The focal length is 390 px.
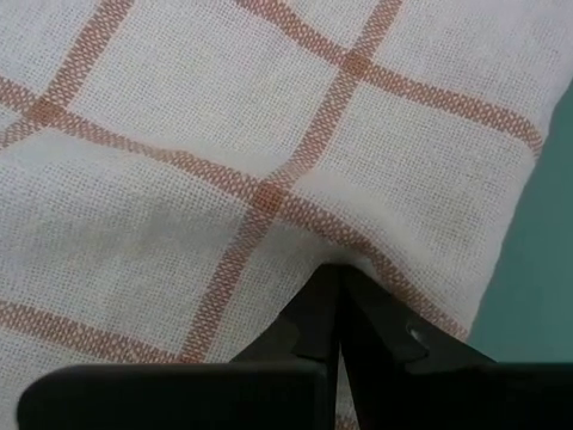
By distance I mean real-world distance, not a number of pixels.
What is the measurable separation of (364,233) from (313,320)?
3.7 cm

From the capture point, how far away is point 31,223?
0.333 ft

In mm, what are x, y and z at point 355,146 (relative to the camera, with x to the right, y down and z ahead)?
(20, -20, 112)

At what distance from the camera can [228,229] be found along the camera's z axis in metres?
0.105

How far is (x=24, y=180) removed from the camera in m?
0.101

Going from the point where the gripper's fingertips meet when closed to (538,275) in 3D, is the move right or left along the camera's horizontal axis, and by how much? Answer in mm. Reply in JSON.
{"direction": "right", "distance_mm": 63}

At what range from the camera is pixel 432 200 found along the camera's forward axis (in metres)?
0.111

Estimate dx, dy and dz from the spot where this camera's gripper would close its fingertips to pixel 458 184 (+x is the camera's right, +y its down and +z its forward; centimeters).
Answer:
(3.7, -2.9, 0.3)

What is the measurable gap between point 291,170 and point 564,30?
0.093 metres

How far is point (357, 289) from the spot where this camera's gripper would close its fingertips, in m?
0.021

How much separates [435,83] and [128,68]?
0.298 ft

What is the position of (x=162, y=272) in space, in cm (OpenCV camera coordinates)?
(-3.4, 1.6, 10.7)

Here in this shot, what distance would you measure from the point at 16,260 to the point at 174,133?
0.178ft

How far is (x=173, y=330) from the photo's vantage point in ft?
0.349

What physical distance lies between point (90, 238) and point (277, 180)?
0.052 metres

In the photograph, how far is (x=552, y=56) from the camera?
0.378ft

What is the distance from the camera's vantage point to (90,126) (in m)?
0.112

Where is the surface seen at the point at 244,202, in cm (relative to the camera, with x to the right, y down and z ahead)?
(-1.1, -0.3, 10.2)

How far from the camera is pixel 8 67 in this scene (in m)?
0.110

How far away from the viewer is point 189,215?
10.4 centimetres

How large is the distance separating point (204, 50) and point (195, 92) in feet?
0.043
